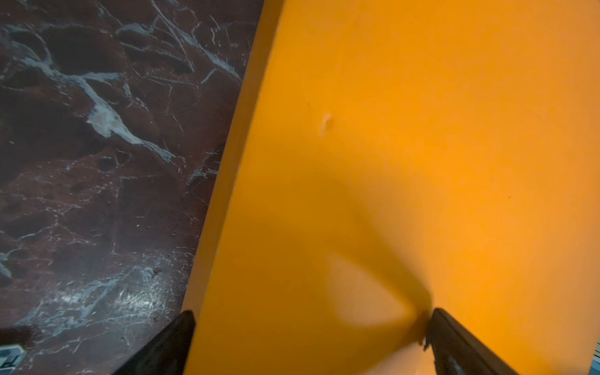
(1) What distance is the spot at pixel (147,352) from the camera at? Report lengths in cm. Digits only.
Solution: 7.4
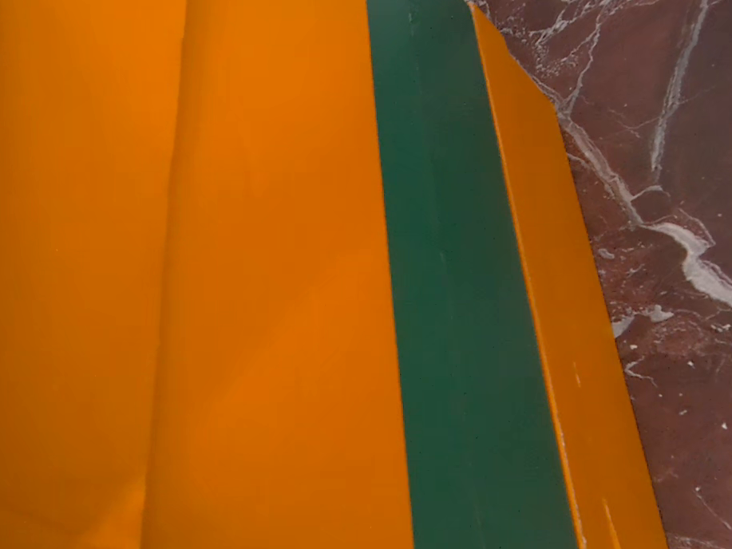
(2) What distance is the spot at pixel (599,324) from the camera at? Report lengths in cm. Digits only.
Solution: 34.9
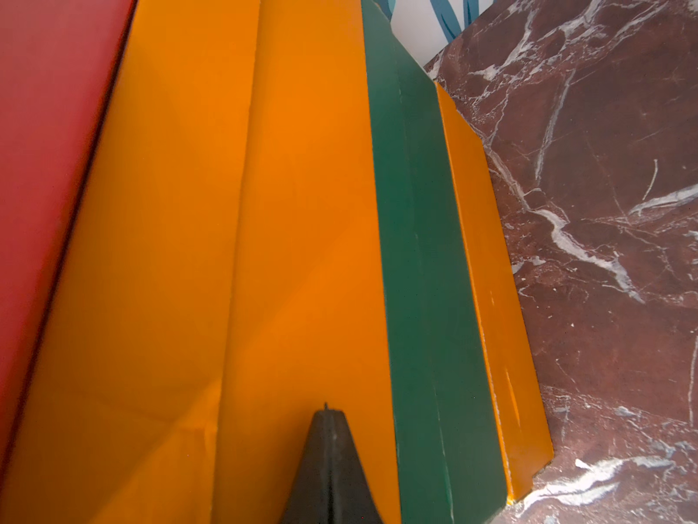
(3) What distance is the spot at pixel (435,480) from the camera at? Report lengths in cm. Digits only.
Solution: 14.2
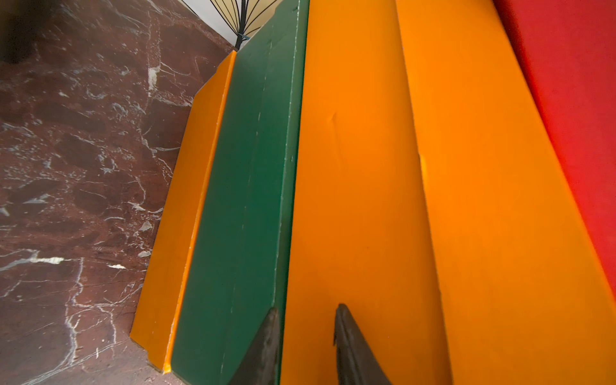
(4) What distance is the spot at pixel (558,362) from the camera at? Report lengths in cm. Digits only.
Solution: 5.7
